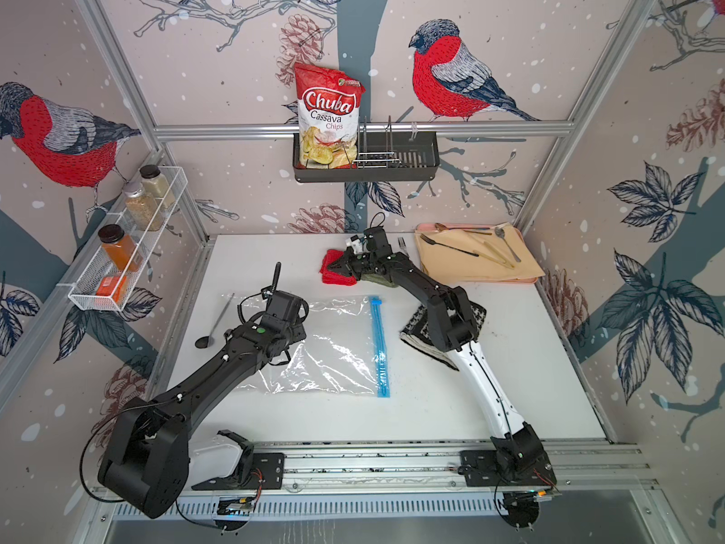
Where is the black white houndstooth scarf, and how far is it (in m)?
(417, 331), 0.929 m
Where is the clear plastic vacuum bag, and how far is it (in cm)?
(341, 352), 87.7 cm
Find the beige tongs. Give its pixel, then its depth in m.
(505, 261), 1.145 m
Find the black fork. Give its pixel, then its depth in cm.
(428, 239), 122.2 cm
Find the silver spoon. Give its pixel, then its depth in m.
(499, 231), 1.228 m
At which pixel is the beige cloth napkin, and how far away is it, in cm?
(497, 252), 117.0 cm
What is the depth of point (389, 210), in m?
1.232
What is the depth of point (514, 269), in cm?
111.9
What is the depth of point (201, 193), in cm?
115.0
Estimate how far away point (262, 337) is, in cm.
60.9
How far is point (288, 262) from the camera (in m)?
1.154
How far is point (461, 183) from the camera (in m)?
1.156
